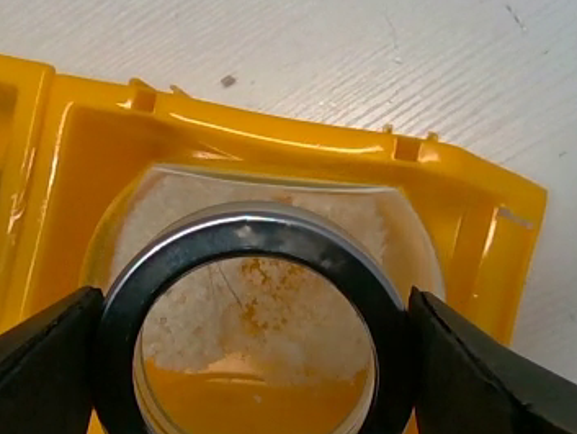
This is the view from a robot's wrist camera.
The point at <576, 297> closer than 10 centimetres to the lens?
no

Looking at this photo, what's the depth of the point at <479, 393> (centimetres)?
9.7 centimetres from the camera.

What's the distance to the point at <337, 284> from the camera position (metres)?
Estimated at 0.128 metres.

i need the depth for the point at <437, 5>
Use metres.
0.280 metres.

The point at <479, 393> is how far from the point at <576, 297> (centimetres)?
Looks like 19.3 centimetres.

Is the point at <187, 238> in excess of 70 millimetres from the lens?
yes

